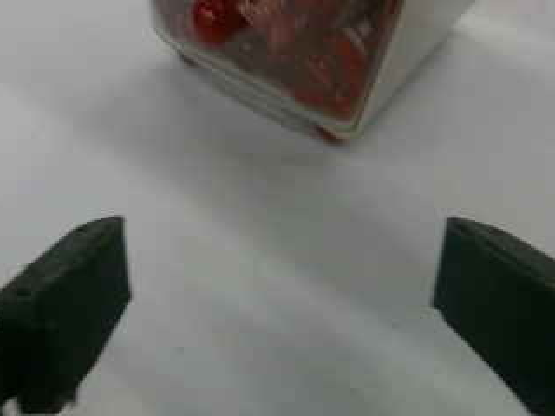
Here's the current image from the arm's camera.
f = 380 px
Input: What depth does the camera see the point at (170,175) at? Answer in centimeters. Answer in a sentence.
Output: The depth of the point at (170,175) is 16.6 cm.
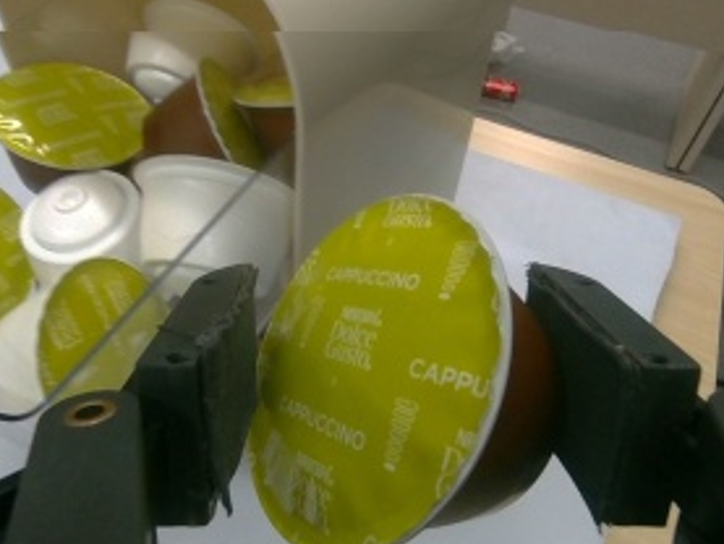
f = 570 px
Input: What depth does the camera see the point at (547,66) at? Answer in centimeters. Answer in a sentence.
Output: The depth of the point at (547,66) is 197.3 cm.
